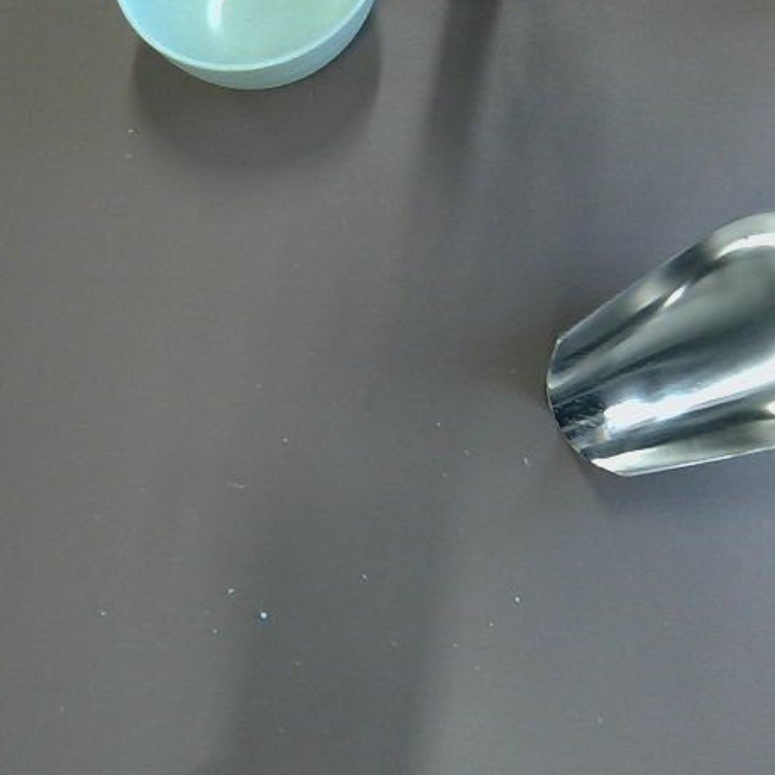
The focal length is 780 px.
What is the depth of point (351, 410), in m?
0.379
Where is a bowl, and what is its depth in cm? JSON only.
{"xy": [246, 16], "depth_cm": 41.7}
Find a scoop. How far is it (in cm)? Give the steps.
Position in the image: (725, 344)
Edge pixels: (699, 240), (745, 454)
Span in pixels = sqrt((745 - 699)**2 + (454 - 240)**2) = 219 px
Physical span ~ 9.3 cm
Distance = focal length * physical span / span in pixels = 780 * 9.3 / 219 = 33.1 cm
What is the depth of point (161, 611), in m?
0.376
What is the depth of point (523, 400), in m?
0.368
